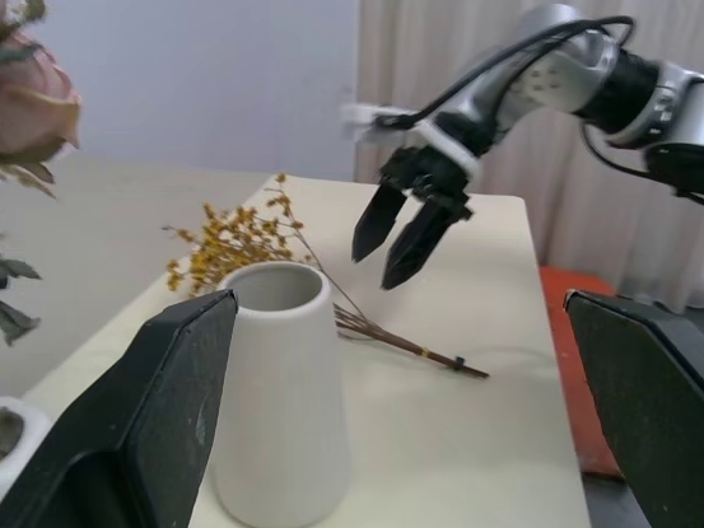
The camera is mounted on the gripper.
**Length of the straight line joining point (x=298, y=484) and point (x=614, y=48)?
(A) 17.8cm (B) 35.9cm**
B

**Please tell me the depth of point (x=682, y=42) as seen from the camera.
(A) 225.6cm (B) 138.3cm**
B

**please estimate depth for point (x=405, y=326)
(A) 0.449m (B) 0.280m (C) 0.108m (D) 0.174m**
A

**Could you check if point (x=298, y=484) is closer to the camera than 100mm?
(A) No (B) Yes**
A

